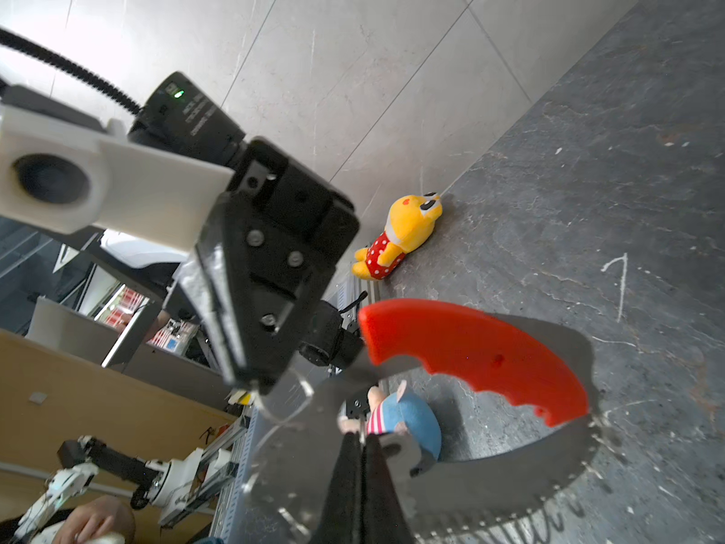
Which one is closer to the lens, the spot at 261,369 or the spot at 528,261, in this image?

spot at 261,369

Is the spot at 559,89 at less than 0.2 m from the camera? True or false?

False

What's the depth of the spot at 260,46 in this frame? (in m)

0.557

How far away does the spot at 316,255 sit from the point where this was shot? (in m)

0.159

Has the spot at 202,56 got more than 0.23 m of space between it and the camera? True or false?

True

